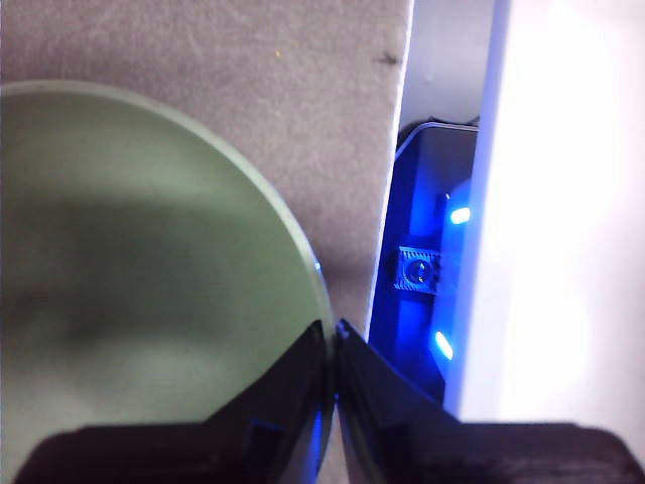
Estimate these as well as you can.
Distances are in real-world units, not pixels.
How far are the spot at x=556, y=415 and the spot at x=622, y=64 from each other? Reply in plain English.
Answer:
Estimated: 17.7 cm.
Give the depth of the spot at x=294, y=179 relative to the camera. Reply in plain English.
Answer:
Maybe 19.9 cm.
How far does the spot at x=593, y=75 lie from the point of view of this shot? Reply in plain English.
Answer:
I'd estimate 22.5 cm.
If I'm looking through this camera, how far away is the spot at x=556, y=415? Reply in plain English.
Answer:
22.9 cm, roughly.
